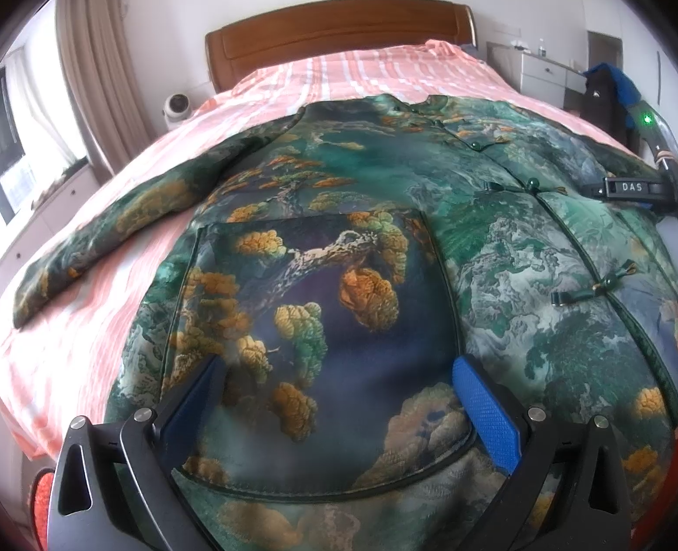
* **depth at pixel (176, 148):** 45.1 cm
* **pixel (292, 407) distance from lens:** 8.5 cm
* **pixel (387, 169) → pixel (329, 195) length:** 5.5 cm
* **depth order pixel (387, 169) vs pixel (272, 99) - farther:** pixel (272, 99)
* **measured distance pixel (391, 102) to pixel (503, 207):** 31.0 cm
